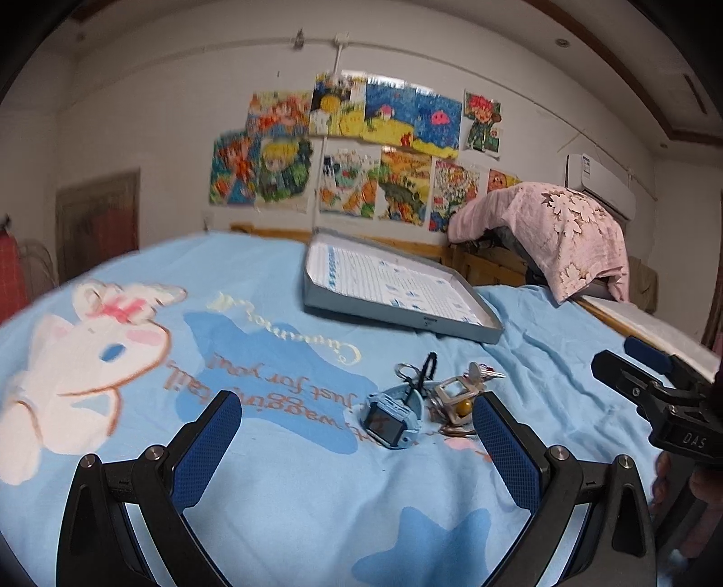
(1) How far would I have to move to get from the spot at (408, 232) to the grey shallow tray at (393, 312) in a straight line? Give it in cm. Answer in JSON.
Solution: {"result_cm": 102}
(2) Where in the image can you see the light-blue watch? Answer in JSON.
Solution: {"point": [391, 418]}
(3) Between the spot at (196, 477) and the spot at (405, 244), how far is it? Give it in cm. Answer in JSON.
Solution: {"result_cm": 133}
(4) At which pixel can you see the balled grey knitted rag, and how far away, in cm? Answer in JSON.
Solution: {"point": null, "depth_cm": null}
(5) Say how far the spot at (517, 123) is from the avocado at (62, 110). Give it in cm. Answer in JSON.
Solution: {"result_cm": null}
